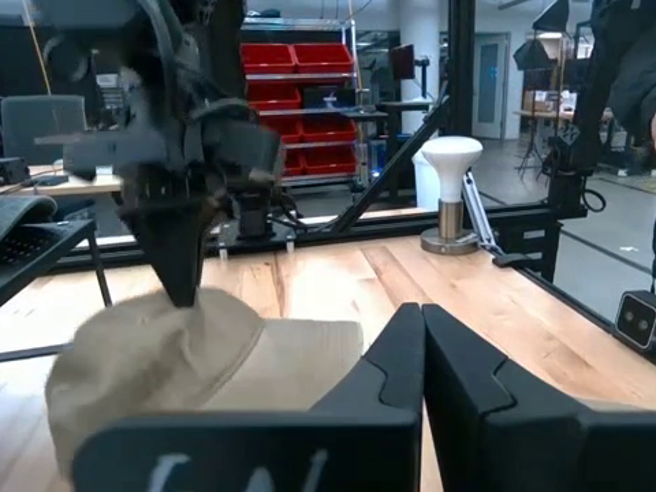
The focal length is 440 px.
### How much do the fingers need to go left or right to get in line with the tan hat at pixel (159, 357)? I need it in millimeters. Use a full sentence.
In the left-right direction, the tan hat at pixel (159, 357) is displaced from the claw by 150 mm left.

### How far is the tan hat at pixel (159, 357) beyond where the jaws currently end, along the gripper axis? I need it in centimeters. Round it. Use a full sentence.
Along the tool axis, the tan hat at pixel (159, 357) sits beyond the tool tip by 14 cm.

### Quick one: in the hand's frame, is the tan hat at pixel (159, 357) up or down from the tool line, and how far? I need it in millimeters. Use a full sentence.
The up/down move of the end effector in its own frame that lines it up with the tan hat at pixel (159, 357) is 101 mm down.

